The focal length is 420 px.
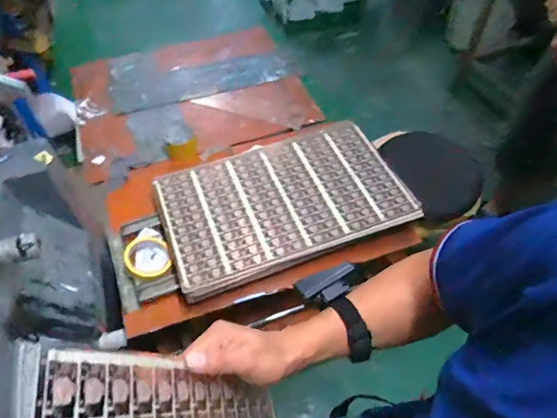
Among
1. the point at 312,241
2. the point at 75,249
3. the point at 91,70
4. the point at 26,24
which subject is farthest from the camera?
the point at 26,24

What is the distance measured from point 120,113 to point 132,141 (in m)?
0.141

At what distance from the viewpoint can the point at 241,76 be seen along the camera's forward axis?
128.5cm

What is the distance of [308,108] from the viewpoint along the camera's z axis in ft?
3.958

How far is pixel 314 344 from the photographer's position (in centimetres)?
43.9

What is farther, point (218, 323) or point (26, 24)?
point (26, 24)

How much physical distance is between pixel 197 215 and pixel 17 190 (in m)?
0.330

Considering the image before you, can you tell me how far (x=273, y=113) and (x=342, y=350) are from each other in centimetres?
87.8

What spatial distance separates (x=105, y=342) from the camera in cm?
69.1

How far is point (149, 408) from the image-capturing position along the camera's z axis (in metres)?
0.328

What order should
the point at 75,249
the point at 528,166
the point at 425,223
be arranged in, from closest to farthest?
the point at 75,249 → the point at 425,223 → the point at 528,166

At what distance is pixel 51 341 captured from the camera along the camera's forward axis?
60.5 centimetres

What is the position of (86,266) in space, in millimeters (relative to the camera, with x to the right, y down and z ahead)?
(-346, 104, 760)

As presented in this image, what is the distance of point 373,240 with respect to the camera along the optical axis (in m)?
0.929

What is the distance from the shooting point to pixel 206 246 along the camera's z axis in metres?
0.846

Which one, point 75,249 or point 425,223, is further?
point 425,223

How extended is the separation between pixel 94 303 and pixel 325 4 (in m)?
2.238

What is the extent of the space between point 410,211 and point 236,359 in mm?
625

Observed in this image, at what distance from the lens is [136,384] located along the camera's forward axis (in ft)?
1.068

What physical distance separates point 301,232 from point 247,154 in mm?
253

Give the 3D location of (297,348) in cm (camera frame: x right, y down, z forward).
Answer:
(2.0, 14.5, 43.5)

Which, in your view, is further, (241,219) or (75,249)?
(241,219)

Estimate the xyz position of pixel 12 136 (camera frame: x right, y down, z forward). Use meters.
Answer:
(-0.767, -0.208, 1.210)
